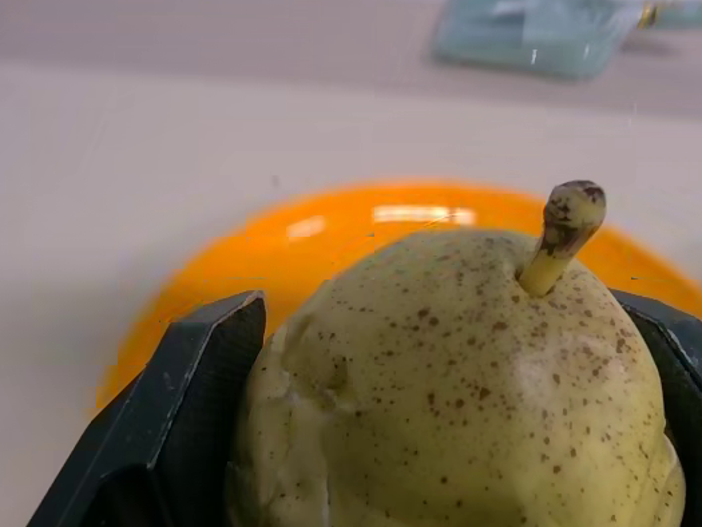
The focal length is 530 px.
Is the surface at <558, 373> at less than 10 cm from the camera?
Yes

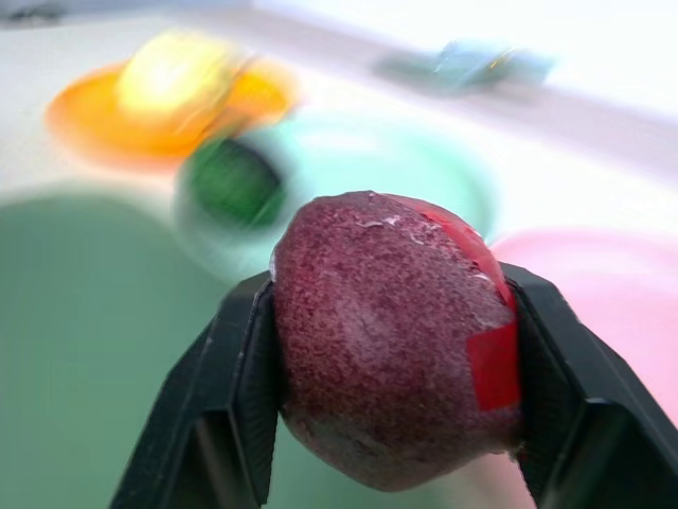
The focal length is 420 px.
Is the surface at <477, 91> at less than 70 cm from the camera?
Yes

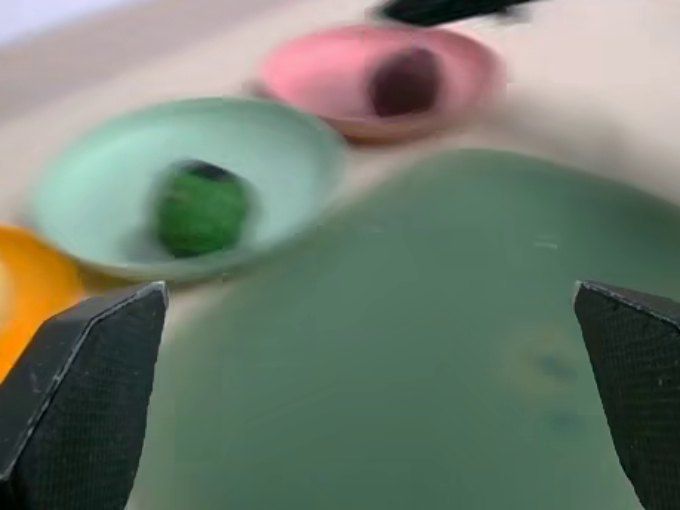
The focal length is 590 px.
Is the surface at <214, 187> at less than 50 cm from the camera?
Yes

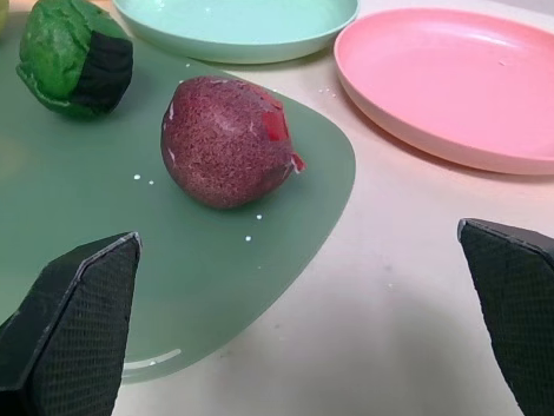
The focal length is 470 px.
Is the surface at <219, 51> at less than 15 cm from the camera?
No

